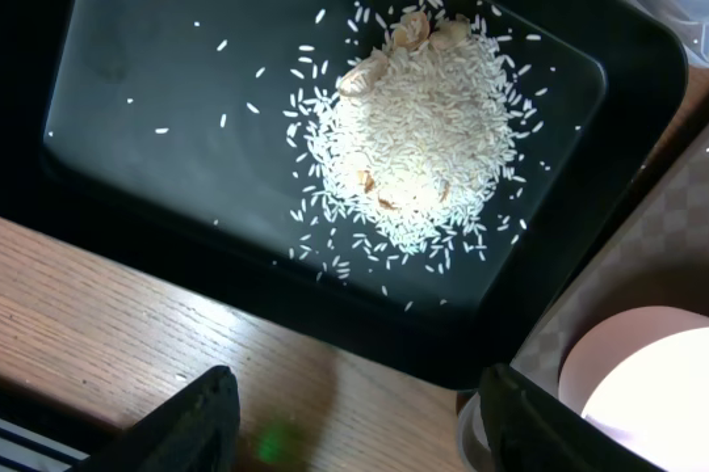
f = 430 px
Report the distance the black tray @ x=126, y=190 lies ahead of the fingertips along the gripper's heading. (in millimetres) about 138 millimetres
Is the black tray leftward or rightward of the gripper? left
